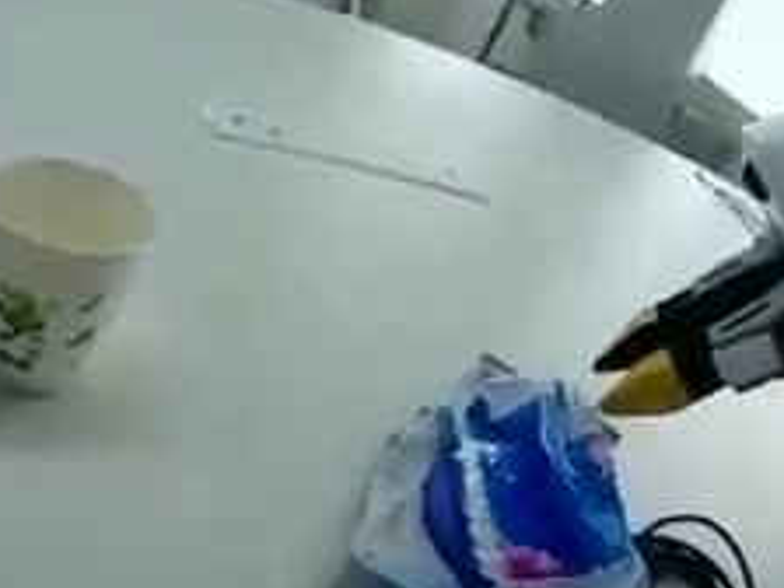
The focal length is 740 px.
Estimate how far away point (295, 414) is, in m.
0.36
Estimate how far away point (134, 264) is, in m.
0.28
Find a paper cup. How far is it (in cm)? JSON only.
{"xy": [54, 271], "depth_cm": 25.7}
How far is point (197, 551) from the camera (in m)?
0.27
